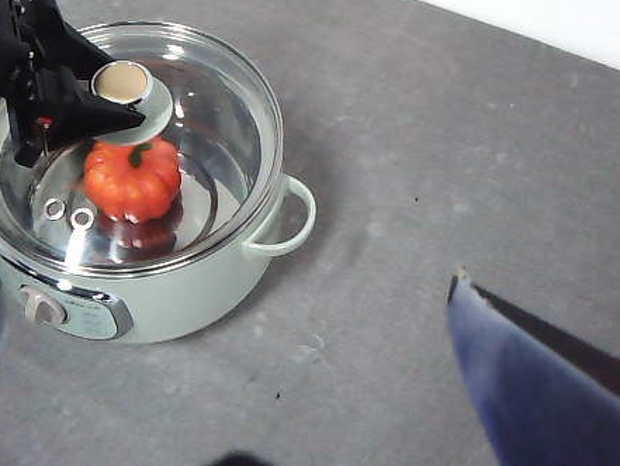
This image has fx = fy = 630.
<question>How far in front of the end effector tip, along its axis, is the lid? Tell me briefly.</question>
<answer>0.427 m.</answer>
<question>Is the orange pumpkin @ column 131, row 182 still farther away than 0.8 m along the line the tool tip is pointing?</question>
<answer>No.</answer>
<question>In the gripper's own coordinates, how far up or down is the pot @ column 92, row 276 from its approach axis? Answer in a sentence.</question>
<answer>In the gripper's own frame, the vertical correction needed to align with the pot @ column 92, row 276 is 0.148 m down.</answer>
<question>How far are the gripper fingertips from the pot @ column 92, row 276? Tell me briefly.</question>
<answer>0.309 m from the fingertips.</answer>
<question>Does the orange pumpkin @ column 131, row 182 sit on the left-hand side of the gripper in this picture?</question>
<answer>Yes.</answer>
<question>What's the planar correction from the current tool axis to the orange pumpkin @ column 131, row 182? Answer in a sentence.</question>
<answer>The gripper should go 0.078 m left and 0.121 m down.</answer>
